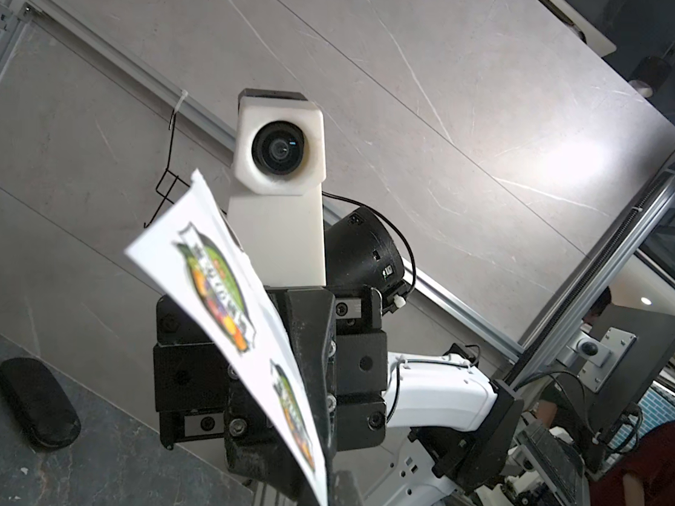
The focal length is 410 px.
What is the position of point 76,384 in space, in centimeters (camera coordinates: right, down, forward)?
(-44.4, 21.0, 67.1)

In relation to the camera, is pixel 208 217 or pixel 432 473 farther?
pixel 432 473

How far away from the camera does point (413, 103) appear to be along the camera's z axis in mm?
704

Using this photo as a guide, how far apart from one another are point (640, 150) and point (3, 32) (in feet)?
3.491

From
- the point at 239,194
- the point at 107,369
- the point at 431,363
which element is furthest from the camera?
the point at 107,369

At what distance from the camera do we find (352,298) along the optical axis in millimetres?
194

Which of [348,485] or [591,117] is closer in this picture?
[348,485]

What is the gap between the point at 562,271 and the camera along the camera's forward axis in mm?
753

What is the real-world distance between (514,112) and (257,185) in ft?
2.218

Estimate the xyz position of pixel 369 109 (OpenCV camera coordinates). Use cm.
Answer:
(5.3, -22.7, 70.3)

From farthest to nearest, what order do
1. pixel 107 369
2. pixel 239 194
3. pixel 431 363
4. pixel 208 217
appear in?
pixel 107 369 → pixel 431 363 → pixel 239 194 → pixel 208 217

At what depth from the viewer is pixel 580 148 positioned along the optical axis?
0.721 metres

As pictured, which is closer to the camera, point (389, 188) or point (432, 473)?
point (432, 473)

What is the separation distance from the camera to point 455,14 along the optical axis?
68.6 centimetres

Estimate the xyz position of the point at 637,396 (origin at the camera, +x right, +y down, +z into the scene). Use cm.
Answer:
(44.3, 20.0, 59.9)

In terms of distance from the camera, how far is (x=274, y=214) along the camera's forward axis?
0.165 metres

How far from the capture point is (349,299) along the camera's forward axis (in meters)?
0.194

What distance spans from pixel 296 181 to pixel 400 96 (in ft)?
1.960

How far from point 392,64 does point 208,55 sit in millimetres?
305

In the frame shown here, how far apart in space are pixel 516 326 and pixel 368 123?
446mm

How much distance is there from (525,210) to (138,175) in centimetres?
68.2

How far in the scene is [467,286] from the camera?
29.60 inches

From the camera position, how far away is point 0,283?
28.08 inches
